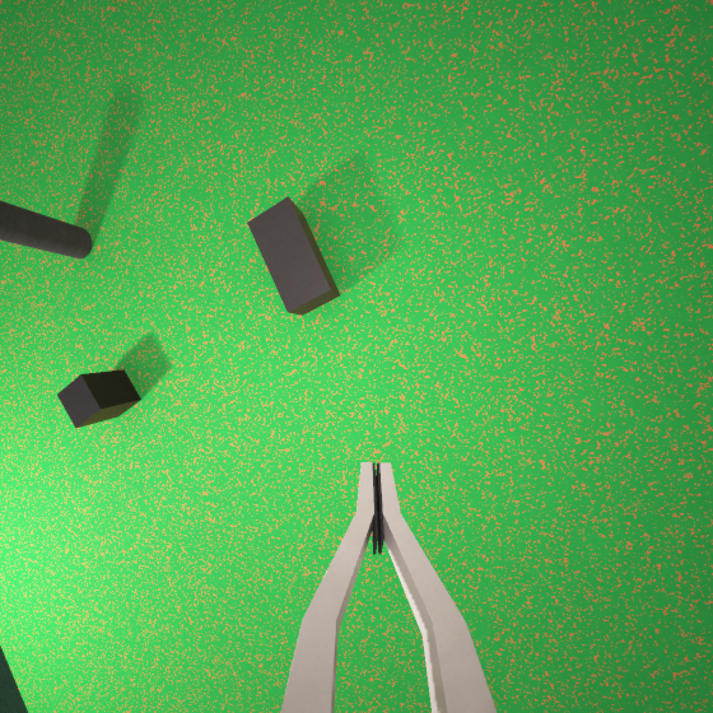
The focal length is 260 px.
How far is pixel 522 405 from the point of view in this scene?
19.7 centimetres

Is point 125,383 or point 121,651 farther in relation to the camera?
point 121,651

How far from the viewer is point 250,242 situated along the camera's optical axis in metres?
0.231

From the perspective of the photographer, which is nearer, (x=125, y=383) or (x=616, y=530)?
(x=616, y=530)

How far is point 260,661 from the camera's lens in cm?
26.0

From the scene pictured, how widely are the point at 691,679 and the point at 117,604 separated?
516mm

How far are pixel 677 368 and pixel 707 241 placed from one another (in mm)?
83

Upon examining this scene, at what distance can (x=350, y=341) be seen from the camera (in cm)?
21.9

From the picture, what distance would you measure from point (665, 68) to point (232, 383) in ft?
1.252

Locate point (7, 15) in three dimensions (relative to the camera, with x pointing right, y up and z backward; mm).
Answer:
(-352, 343, -265)

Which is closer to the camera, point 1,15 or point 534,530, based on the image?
point 534,530

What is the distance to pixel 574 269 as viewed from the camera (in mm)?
184

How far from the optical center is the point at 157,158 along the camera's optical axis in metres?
0.243

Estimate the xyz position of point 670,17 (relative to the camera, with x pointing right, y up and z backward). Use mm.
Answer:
(196, 212, -165)

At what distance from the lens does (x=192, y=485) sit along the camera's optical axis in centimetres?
26.1

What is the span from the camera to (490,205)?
192mm

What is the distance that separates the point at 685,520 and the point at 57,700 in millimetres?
684
